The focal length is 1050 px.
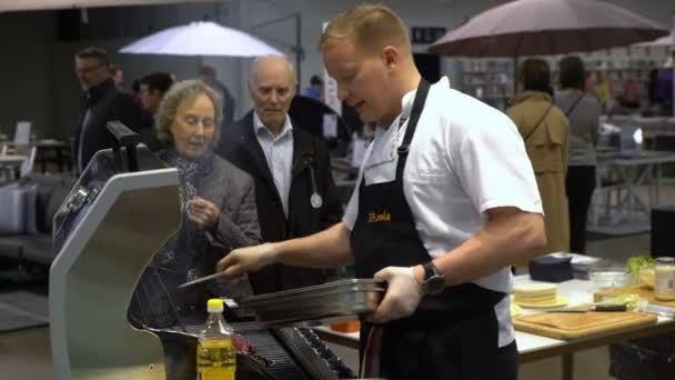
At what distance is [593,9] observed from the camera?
706cm

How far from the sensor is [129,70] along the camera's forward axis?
70.9 feet

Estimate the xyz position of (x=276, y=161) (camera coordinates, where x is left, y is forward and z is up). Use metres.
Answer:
(0.22, 3.90, 0.11)

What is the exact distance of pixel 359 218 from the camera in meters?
2.28

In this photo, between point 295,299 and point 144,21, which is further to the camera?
point 144,21

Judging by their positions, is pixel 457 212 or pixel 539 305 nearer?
pixel 457 212

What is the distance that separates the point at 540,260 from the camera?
403 cm

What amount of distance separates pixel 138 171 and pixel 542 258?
8.59ft

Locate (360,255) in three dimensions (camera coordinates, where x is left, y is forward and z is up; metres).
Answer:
(-0.05, 2.26, -0.14)

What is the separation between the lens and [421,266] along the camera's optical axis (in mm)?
2023

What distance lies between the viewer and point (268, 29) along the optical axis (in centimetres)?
1792

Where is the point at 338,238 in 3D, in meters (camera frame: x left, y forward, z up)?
(0.00, 2.46, -0.11)

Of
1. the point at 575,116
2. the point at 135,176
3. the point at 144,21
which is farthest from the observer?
the point at 144,21

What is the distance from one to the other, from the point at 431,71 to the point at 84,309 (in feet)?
60.2

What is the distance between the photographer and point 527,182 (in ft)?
6.70

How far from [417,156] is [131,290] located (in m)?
0.66

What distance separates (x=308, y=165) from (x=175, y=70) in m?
17.1

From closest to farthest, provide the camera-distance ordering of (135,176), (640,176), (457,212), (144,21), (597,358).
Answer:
(135,176)
(457,212)
(597,358)
(640,176)
(144,21)

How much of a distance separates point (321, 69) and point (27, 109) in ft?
27.8

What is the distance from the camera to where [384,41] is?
2133mm

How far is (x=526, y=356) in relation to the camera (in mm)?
2941

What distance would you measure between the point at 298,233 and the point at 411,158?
174cm

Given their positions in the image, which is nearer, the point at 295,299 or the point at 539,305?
the point at 295,299
